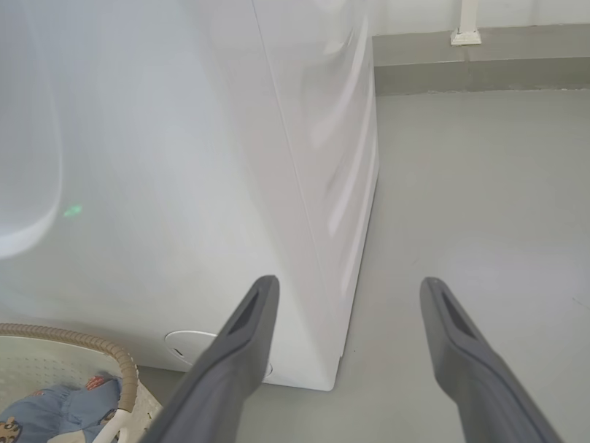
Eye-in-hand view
camera range to the white washing machine at <163, 148>	8 inches
the low skirting at <564, 68> distance to camera	30 inches
the low skirting at <564, 68> distance from the white washing machine at <163, 148>	37 inches
the spot at pixel <408, 103> camera depth	35 inches
spatial distance the spot at pixel <495, 377> to the spot at pixel <89, 73>	8 inches
